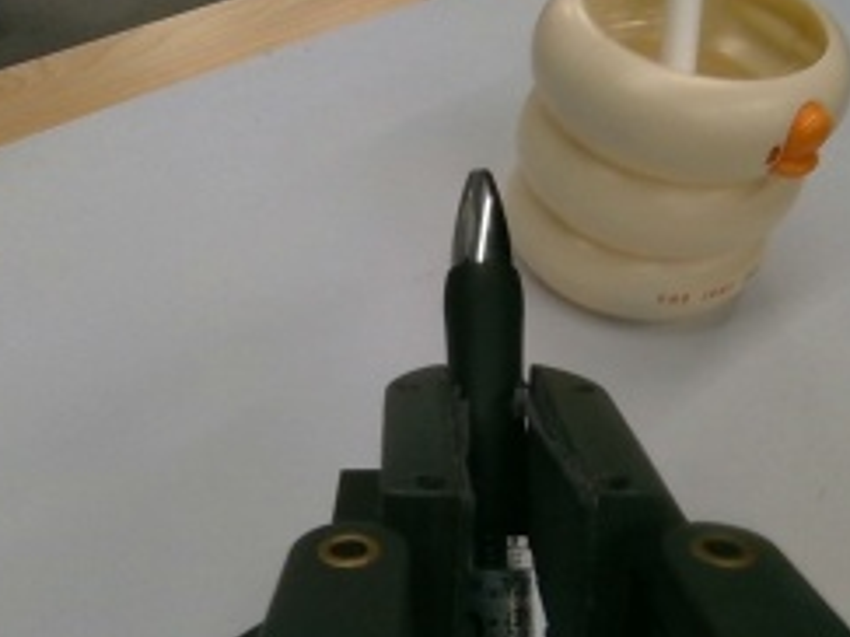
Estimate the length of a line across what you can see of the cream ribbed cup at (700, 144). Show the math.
Physical size ≈ 9.5 cm
Edges: (523, 114), (816, 165)
Apparent size = √((816 − 523)² + (165 − 114)²) = 297 px
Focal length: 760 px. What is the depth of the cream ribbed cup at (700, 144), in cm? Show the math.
Distance from the camera = focal length × physical size ÷ apparent size = 760 × 9.5 ÷ 297 = 24.3 cm
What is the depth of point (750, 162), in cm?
22.6
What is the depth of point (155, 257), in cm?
30.4
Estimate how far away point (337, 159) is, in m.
0.34
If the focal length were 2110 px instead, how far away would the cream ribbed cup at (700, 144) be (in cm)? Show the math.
Distance from the camera = focal length × physical size ÷ apparent size = 2110 × 9.5 ÷ 297 = 67.5 cm
